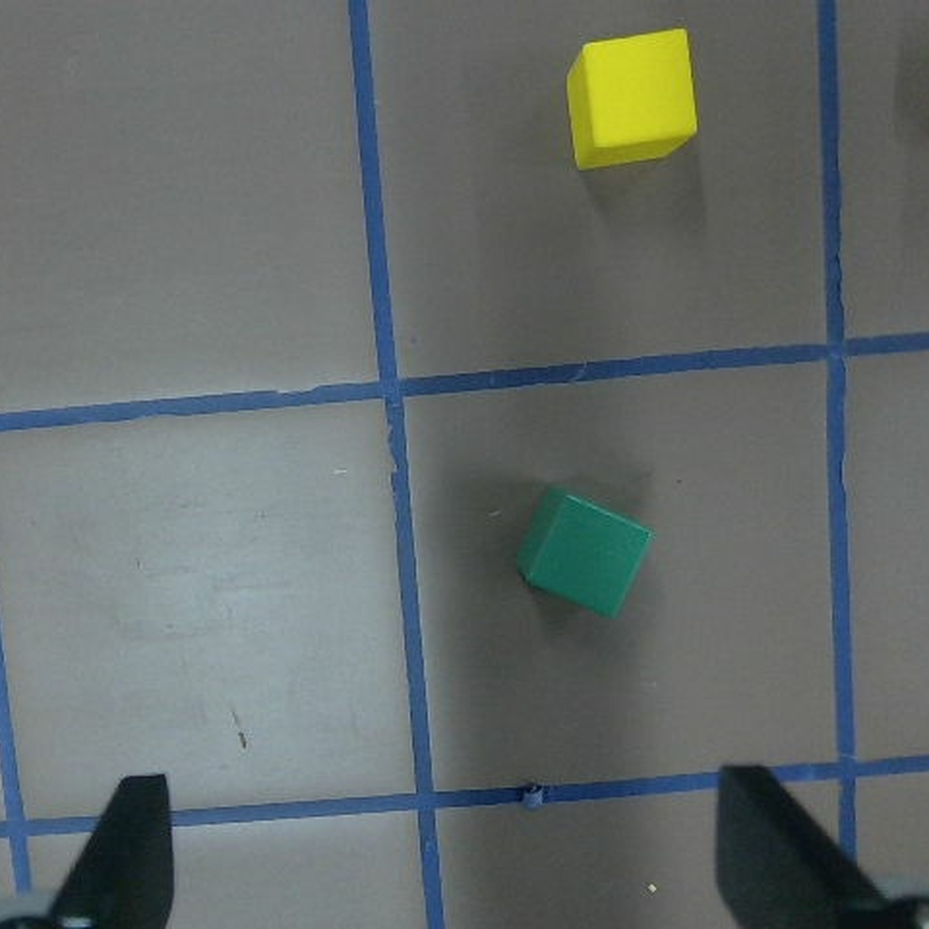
Q1. In which direction and by how much should the end effector translate sideways to align with the green block at pixel (583,552)? Use a full sentence.
A1. Taken left-right from the claw, the green block at pixel (583,552) is located 9.3 cm right.

Q2. Tell me how far the end effector's fingertips are from the yellow block at pixel (629,86). Use a full sentence.
A2. The distance separating the yellow block at pixel (629,86) from the fingertips is 37.5 cm.

Q3. If the end effector travels 60 cm straight along where it's pointed, does it stop short of the green block at pixel (583,552)?
A3. no

